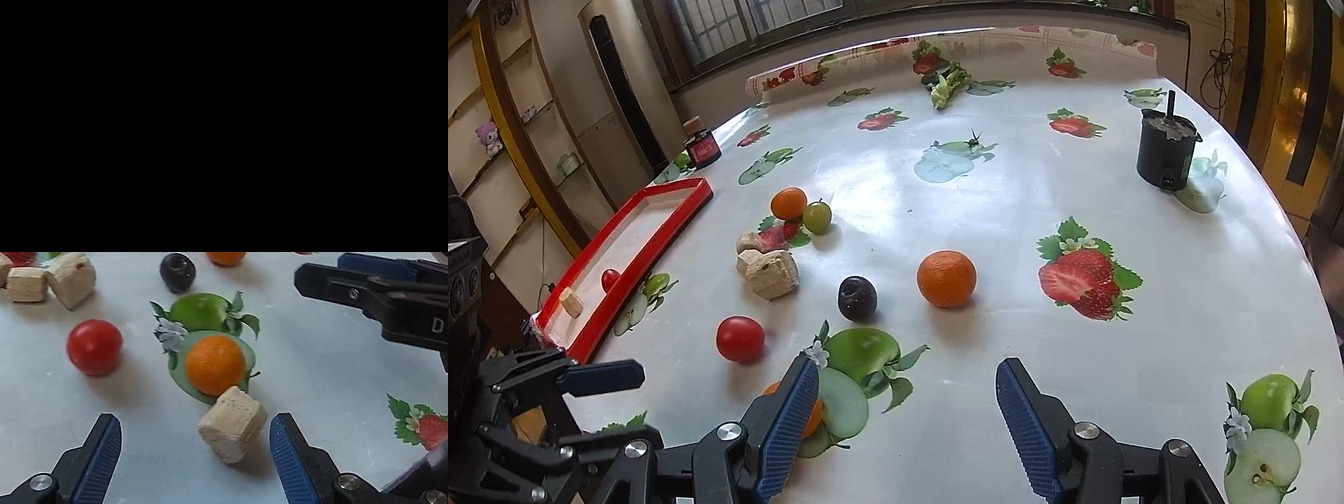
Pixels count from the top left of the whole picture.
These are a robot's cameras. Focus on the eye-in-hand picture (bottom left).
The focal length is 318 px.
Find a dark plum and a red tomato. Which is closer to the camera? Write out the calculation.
Dark plum: pixel (177, 272), depth ≈ 21.8 cm
Red tomato: pixel (93, 347), depth ≈ 16.5 cm
Compare the depths: 16.5 < 21.8
Closer to the camera: red tomato
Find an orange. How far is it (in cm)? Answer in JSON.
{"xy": [215, 364], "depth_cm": 17.2}
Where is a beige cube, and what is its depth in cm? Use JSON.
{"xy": [234, 425], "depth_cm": 15.1}
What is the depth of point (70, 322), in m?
0.200
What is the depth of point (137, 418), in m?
0.171
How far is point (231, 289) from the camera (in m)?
0.248
